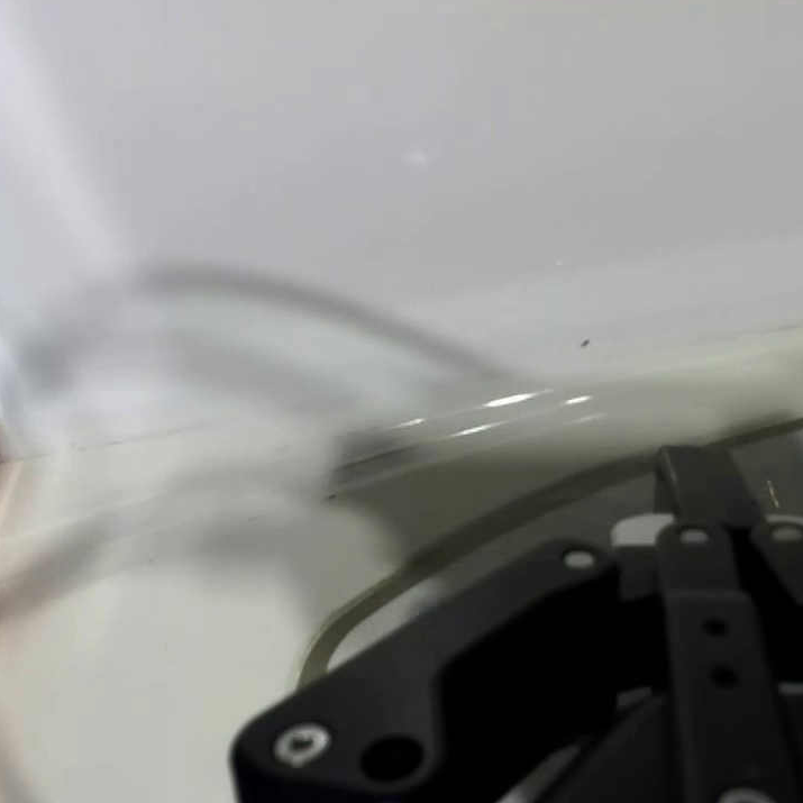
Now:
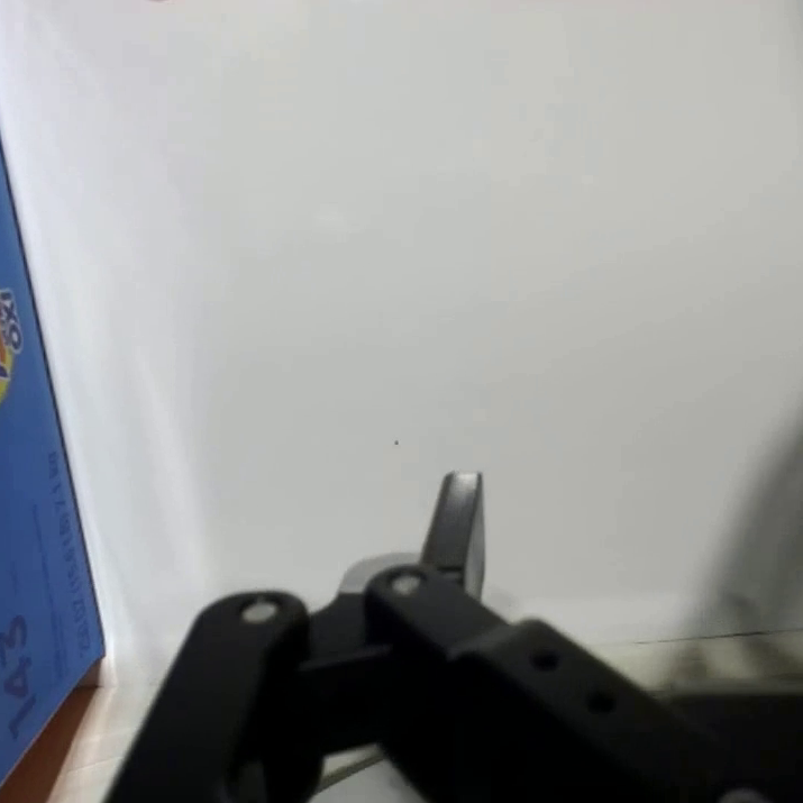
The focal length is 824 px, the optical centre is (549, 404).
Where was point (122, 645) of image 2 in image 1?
[9, 391]
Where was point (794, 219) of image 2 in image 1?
out of view
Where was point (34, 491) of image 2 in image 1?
out of view
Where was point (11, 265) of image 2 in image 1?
out of view
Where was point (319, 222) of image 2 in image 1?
out of view
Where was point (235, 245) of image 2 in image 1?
out of view
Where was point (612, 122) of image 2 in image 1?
out of view
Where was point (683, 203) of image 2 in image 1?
out of view
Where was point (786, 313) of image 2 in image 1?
out of view
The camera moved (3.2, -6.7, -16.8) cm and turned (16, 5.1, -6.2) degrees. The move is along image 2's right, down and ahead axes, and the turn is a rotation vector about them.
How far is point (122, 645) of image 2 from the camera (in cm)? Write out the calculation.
Match in image 1: (9, 391)
Lens distortion: small
Corrected for the turn = (9, 391) rotated by (-16, -5.1, 6.2) degrees = (-127, 564)
Shift in x = -127 - 122 = -249 px
Pixels from centre = -127 - 549 = -676 px
Depth = (focal length * move right - pixels from centre * move ahead) / shift = (824 * 3.2 - (-676) * (-16.8)) / (-249) = (2636.8 - 11356.8) / (-249) = -8720 / (-249) = 35.0 cm
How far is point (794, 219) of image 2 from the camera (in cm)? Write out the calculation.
Match in image 1: out of view, so can't triangulate
Depth by eye ≈ 34.1 cm
